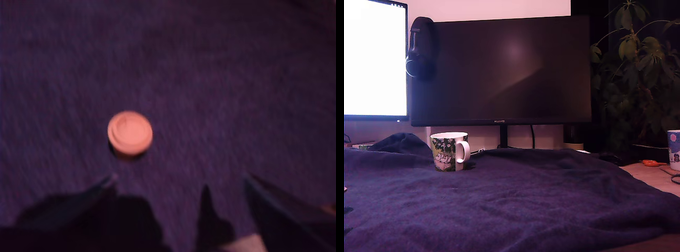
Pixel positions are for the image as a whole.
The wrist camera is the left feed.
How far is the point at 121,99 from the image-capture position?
20.7cm

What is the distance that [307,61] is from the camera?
12.66 inches

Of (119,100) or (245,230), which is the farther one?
(119,100)

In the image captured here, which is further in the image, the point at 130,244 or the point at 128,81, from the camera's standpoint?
the point at 128,81

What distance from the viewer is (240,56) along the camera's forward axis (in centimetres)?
28.6

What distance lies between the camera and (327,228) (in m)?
0.068

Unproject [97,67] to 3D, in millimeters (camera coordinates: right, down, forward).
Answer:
(-65, -54, 215)

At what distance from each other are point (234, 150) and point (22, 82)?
0.606 feet

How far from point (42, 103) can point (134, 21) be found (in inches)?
5.41

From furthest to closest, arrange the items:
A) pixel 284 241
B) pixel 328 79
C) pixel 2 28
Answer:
pixel 328 79, pixel 2 28, pixel 284 241

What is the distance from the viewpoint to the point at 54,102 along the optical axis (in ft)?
0.610

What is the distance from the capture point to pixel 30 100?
181 millimetres

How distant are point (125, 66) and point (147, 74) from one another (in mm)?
22

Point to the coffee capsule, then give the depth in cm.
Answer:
[130,133], 16.0 cm

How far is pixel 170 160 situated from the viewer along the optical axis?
0.633 ft

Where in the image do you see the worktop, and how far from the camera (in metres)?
(237, 79), 0.265 metres

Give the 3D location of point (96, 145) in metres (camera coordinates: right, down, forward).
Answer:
(-0.055, 0.013, 0.180)

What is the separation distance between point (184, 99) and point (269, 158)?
9.7cm

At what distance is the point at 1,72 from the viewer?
18.4cm
